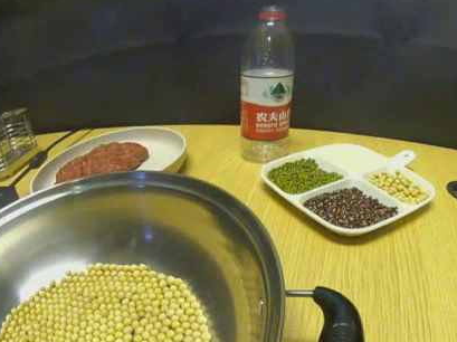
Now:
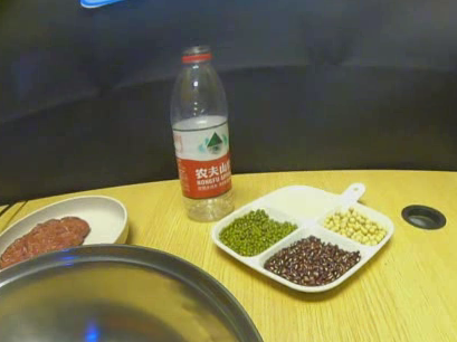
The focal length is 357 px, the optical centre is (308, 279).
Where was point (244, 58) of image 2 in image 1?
[317, 24]
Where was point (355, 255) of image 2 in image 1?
[393, 210]
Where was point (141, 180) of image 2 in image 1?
[203, 122]
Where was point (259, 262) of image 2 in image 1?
[300, 200]
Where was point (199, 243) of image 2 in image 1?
[247, 179]
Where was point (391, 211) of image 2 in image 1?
[437, 181]
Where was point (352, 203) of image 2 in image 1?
[400, 167]
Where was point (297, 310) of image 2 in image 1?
[326, 248]
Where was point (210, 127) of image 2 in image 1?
[276, 77]
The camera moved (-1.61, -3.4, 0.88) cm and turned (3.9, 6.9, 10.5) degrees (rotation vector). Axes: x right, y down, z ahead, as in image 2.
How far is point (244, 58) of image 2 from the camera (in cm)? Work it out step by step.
In image 1: (317, 24)
Lens distortion: too large to triangulate
Depth ≈ 37.9 cm
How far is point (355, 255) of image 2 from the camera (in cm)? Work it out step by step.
In image 1: (393, 210)
Lens distortion: too large to triangulate
Depth ≈ 32.0 cm
